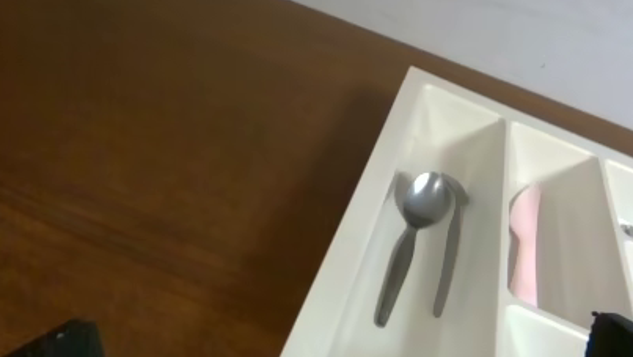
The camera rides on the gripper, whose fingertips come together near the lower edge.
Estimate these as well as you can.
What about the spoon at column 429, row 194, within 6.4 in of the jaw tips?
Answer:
no
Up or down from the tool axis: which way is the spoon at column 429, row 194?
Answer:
down
